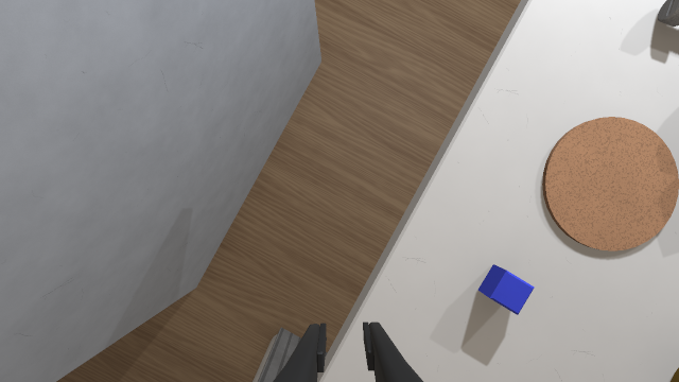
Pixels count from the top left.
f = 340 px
Question: How do I reposition the tool tip sideways and up or down so it's aimed at the coaster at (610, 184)? Measure in mm. Use signs: + is right and down.
Answer: (+208, -59)

Question: How do I reposition the tool tip sideways and up or down so it's aimed at the point at (666, 140)? Measure in mm. Count right and down as positive.
Answer: (+256, -93)

Question: How do I reposition the tool tip sideways and up or down so it's aimed at the point at (487, 91)? Measure in mm. Count right and down as positive.
Answer: (+114, -131)

Question: Where does the cube sit, left or right, with respect to the gripper?
Answer: right

Question: How far are the fingers' ends from the point at (582, 289)? Measure in mm.
Answer: 228

Question: what's the forward distance to the coaster from the fingertips along the gripper's pointing direction
Measure in mm.
Answer: 124

Question: Report the depth value at the cube. Measure in mm.
Answer: 241

